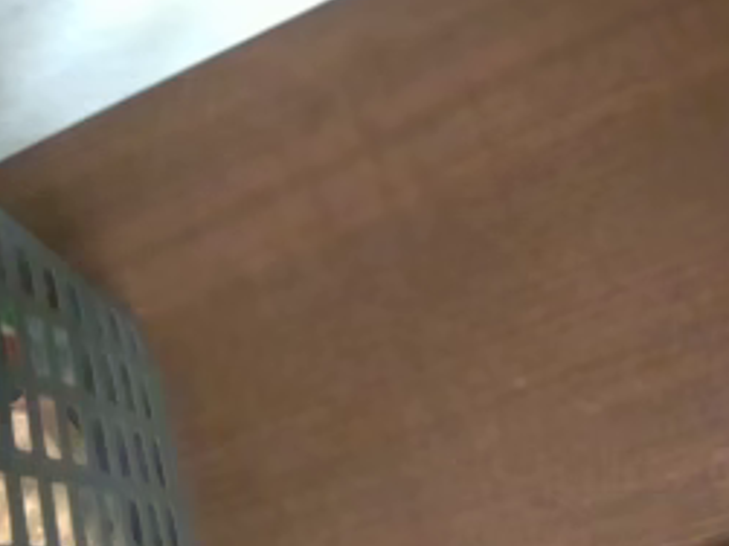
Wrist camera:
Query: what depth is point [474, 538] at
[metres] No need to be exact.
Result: 0.47 metres
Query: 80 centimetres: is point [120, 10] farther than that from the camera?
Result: nope
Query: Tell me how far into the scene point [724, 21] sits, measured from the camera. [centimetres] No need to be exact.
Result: 51 centimetres
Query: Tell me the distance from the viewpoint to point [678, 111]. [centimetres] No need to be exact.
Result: 50 centimetres
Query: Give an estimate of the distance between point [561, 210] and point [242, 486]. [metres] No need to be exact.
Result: 0.22 metres
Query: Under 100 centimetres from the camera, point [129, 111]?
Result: yep
